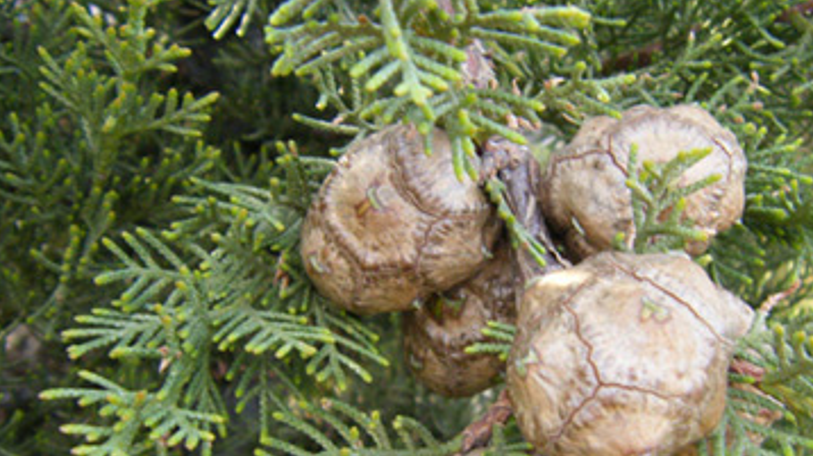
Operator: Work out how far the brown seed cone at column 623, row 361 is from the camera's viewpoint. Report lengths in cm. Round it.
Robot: About 12 cm from the camera.
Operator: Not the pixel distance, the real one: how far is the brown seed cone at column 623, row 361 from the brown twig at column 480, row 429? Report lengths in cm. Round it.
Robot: About 3 cm.
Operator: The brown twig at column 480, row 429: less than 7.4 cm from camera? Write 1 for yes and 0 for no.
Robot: 0
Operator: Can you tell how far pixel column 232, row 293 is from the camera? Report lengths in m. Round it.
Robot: Pixel column 232, row 293 sits about 0.15 m away.
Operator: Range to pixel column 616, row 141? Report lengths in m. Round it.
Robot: Close to 0.14 m.
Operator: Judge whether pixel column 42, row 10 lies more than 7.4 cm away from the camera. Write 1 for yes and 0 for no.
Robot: 1
